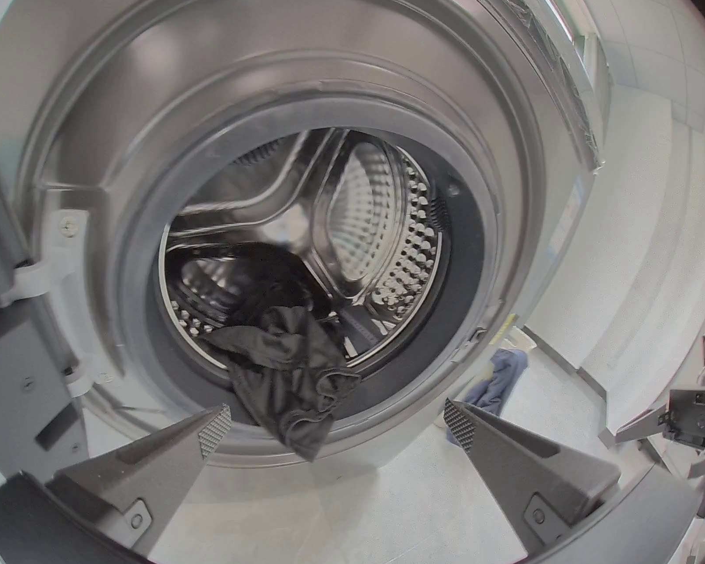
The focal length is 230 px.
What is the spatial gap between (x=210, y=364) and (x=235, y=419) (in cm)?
6.6

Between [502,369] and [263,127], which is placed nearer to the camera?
[263,127]

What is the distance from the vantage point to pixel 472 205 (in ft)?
0.53

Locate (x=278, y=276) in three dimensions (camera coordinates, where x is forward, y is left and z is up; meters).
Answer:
(0.449, 0.150, 0.012)

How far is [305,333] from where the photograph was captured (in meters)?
0.29

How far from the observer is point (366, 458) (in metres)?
0.37

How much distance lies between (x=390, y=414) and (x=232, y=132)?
1.165 ft

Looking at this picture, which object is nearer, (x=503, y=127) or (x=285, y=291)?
(x=503, y=127)

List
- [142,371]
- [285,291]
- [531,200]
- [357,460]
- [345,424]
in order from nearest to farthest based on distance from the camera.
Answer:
[142,371] < [531,200] < [345,424] < [357,460] < [285,291]

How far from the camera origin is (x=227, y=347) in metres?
0.27

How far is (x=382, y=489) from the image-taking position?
0.43 metres

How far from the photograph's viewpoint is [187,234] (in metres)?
0.33

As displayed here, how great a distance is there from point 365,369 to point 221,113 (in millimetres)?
316

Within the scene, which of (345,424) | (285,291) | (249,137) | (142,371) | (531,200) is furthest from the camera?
(285,291)

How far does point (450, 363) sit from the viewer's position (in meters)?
0.28

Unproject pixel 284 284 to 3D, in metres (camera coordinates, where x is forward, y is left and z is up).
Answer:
(0.465, 0.143, -0.004)

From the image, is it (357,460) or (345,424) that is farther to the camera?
(357,460)

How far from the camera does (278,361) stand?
27.1 centimetres

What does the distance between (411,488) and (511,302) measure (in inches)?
21.01

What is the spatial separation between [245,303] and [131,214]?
384 millimetres

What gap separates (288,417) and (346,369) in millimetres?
93

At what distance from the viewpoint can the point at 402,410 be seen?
1.007 ft

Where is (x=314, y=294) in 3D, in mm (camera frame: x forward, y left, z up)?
(502, 85, -28)
